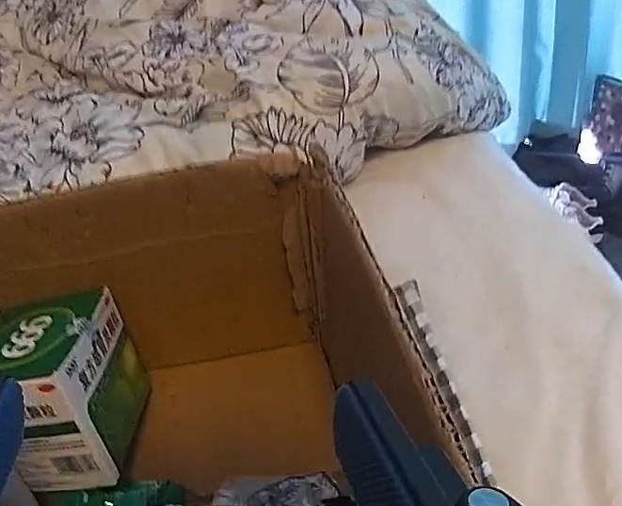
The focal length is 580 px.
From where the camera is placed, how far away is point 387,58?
51.4cm

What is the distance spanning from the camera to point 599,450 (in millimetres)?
316

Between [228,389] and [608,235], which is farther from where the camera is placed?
[608,235]

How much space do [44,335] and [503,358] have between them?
0.957 feet

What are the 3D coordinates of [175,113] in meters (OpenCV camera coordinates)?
(-0.128, -0.134, 0.537)

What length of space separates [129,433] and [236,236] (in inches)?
5.07

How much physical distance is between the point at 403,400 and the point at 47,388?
162mm

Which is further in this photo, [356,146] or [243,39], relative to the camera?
[243,39]

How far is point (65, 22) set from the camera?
641 millimetres

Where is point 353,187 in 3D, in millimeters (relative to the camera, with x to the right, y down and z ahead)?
(41, -61, 547)

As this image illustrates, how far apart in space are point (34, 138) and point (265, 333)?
1.105ft

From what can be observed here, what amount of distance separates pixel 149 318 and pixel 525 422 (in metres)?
0.247

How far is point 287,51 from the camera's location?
53.2 centimetres

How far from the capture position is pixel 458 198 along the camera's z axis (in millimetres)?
527

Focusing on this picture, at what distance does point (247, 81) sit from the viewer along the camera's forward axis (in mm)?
511

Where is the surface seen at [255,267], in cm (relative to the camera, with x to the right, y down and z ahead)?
(-3.3, 0.8, 34.8)

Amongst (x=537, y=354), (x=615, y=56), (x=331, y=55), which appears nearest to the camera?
(x=537, y=354)

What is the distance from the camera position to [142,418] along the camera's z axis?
0.349 m

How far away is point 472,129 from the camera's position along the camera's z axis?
0.613 m

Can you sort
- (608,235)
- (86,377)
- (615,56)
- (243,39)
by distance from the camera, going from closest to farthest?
(86,377) → (243,39) → (608,235) → (615,56)

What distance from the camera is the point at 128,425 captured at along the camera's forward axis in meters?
0.307

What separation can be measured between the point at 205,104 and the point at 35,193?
18.1 cm

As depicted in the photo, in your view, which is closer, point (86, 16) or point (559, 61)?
point (86, 16)
